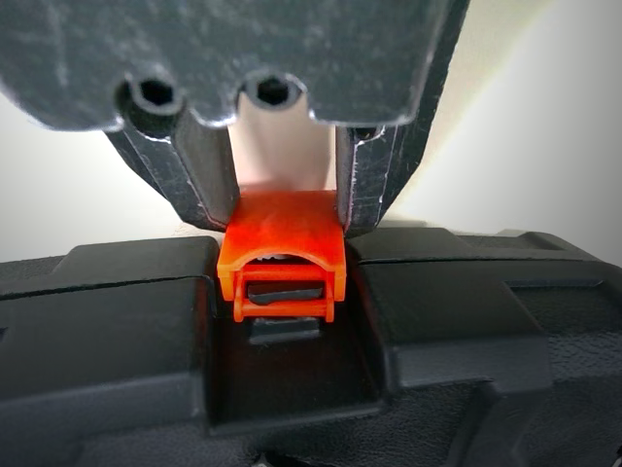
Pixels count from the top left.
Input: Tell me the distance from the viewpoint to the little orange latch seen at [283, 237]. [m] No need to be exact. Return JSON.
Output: {"value_m": 0.08}
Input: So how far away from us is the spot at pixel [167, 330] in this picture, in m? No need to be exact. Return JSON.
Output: {"value_m": 0.07}
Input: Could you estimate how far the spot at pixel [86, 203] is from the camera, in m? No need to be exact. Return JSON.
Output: {"value_m": 0.10}
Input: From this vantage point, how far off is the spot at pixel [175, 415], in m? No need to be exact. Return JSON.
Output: {"value_m": 0.06}
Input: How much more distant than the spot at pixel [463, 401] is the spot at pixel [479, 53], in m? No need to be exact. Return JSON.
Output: {"value_m": 0.03}
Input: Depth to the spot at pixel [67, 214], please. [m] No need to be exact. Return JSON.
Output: {"value_m": 0.10}
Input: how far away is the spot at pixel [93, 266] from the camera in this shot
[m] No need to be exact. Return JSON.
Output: {"value_m": 0.08}
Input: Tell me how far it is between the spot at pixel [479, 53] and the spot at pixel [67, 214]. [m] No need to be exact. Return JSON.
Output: {"value_m": 0.12}
